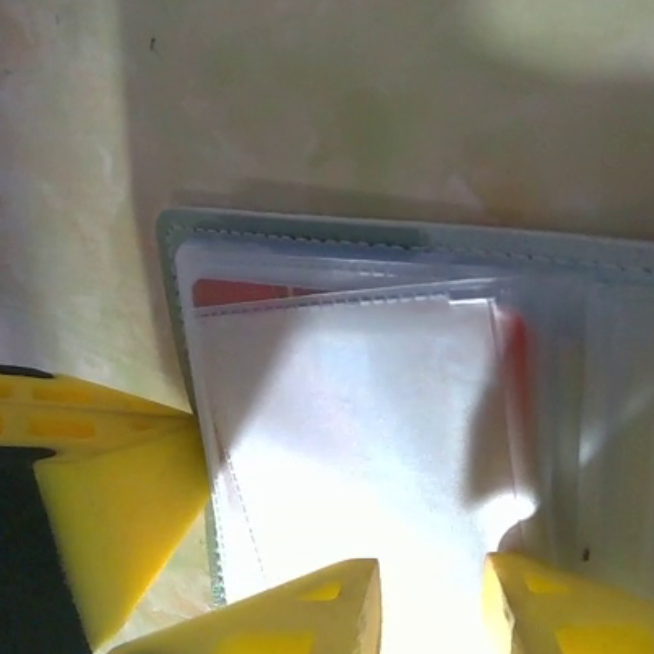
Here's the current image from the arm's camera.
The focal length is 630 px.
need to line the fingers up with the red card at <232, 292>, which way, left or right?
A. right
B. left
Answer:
B.
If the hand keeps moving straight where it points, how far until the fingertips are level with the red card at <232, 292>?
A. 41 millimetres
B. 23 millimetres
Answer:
B.
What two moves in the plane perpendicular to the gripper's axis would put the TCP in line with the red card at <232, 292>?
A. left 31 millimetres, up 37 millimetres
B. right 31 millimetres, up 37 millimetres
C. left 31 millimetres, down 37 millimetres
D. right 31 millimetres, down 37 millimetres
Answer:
A.
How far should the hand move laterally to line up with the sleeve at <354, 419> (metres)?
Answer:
left 0.012 metres
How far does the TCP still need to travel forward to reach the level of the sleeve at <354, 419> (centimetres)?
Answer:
1.1 centimetres
